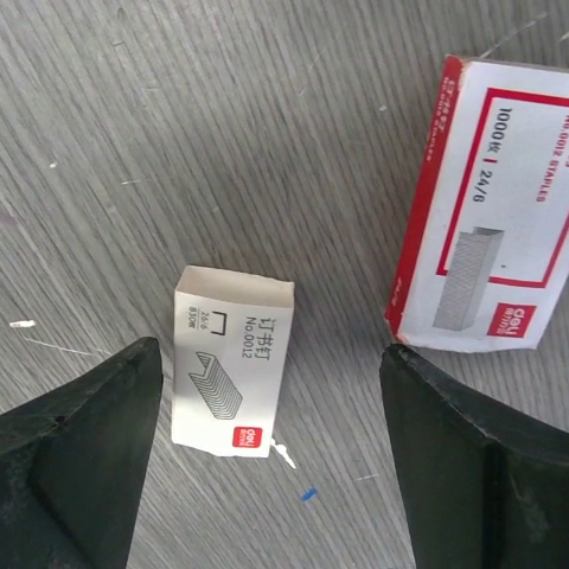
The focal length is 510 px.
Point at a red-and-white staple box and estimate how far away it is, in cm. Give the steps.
Pixel: (516, 255)
Edge pixels: (481, 351), (548, 69)
Span in the image = √((548 - 481)² + (351 - 69)²) = 290 px
Real span ≈ 6.7 cm
Depth = focal length × real span / span in the image = 510 × 6.7 / 290 = 11.8 cm
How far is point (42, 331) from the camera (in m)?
0.159
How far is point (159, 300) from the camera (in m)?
0.151
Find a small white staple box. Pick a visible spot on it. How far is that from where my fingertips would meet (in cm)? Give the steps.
Where the fingertips would meet: at (269, 353), depth ≈ 14.9 cm
Small white staple box: at (234, 360), depth ≈ 13.9 cm
Ahead = object depth - fingertip depth = 13.9 - 14.9 = -1.0 cm
Right of the fingertips ≈ -0.9 cm
Down from the fingertips ≈ 0.1 cm
Straight-line distance = √(ahead² + right² + down²) = √((-1.0)² + (-0.9)² + 0.1²) = 1.3 cm
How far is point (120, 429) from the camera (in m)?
0.110
